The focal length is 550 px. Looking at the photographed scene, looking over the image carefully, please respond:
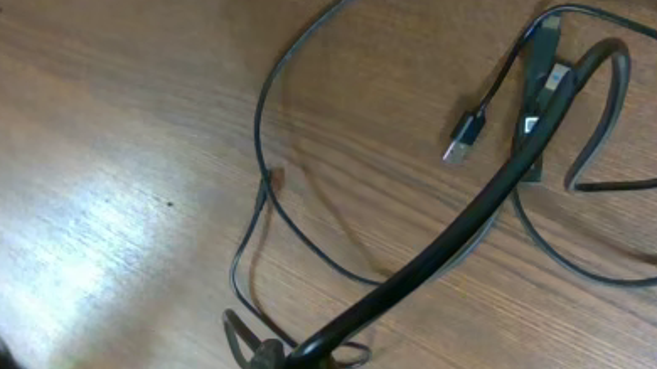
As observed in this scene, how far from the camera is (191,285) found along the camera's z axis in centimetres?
41.3

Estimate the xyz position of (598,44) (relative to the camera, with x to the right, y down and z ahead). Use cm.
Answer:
(13.2, -6.9, 27.2)

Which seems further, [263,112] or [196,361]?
[196,361]

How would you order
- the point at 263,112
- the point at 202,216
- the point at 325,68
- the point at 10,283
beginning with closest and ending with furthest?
the point at 325,68, the point at 263,112, the point at 202,216, the point at 10,283

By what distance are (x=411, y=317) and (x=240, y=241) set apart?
0.13m

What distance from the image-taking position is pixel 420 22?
30.9 cm

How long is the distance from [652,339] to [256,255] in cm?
23.6

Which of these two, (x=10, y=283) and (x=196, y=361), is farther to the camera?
(x=10, y=283)

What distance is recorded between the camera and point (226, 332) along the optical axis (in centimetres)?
40.5

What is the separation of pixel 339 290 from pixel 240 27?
186mm

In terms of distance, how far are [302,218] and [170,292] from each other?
0.14m

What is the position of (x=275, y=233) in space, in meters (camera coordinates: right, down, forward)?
(-0.037, 0.033, 0.373)

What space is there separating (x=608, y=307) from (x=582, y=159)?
78mm

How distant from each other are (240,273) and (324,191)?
0.307 feet

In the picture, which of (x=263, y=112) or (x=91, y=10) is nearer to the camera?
(x=263, y=112)

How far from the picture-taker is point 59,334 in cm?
49.5

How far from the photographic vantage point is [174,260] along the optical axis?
418mm

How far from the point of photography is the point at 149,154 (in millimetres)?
414

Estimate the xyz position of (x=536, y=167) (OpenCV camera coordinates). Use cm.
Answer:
(10.8, -0.9, 29.1)

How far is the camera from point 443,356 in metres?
0.33

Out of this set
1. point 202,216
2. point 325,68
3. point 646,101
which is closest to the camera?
point 646,101

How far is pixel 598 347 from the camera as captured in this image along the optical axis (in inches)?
11.59

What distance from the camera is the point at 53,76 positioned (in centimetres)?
44.9
